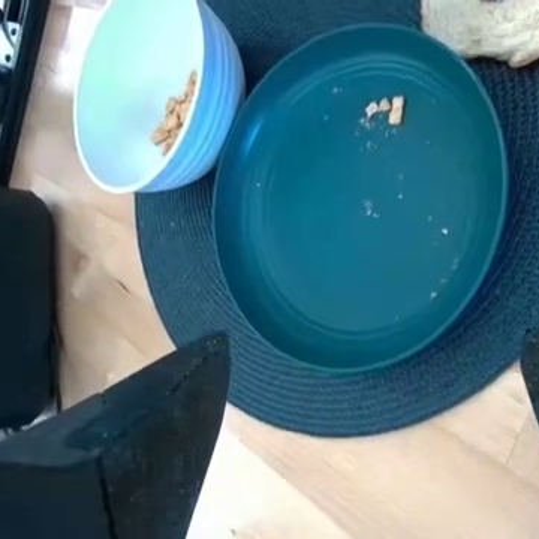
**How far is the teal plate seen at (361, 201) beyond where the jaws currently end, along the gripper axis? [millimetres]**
That'd be 203 mm.

